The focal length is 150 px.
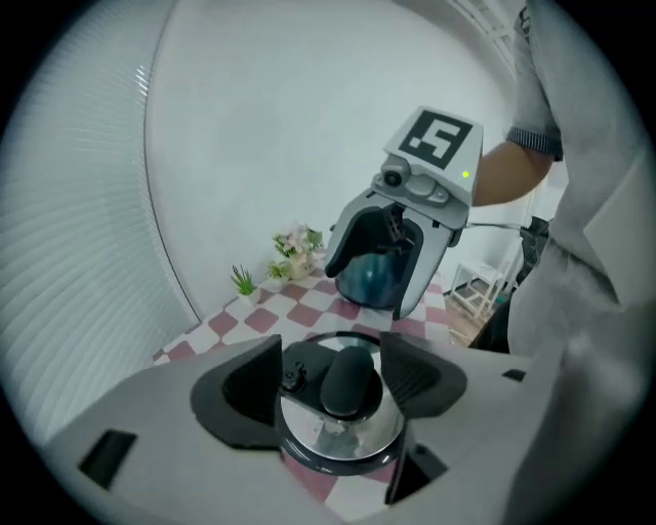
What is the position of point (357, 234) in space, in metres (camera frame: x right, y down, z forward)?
(0.032, -0.029, 0.173)

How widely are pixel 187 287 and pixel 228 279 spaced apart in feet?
0.772

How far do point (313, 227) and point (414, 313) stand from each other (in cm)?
59.3

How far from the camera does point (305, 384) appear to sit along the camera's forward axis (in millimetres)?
186

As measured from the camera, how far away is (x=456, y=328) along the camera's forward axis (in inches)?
43.49

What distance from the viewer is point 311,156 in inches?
24.61

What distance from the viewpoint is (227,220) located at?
639mm

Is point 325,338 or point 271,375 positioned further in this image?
point 325,338

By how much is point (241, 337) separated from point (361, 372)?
0.961ft

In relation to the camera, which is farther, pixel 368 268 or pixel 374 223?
pixel 368 268

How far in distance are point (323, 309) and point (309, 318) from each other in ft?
0.158

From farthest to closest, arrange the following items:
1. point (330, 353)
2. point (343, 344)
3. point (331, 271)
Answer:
point (343, 344) > point (330, 353) > point (331, 271)

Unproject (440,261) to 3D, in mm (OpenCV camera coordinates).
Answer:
(97, 2, 117)

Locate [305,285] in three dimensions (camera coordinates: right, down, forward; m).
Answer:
(-0.076, 0.085, 0.508)

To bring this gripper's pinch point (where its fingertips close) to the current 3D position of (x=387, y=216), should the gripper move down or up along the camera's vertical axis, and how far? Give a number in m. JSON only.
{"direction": "up", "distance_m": 0.102}

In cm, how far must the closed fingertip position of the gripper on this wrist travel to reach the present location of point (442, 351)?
7.0

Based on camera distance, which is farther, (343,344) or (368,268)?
(368,268)

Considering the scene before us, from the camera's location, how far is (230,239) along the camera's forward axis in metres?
0.676

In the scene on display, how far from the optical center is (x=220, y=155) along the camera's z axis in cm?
50.9

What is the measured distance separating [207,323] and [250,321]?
130 mm

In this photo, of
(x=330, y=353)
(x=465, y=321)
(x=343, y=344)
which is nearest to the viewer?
(x=330, y=353)

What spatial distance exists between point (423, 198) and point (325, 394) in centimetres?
22.7

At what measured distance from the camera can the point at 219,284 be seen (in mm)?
636

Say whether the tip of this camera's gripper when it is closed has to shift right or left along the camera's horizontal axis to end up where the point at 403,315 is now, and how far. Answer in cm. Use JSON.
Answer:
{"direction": "right", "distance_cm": 5.6}

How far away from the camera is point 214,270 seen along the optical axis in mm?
615

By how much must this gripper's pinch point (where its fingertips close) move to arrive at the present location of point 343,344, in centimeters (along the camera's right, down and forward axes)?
(2.1, 10.9, 16.6)

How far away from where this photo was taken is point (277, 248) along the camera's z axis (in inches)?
19.90
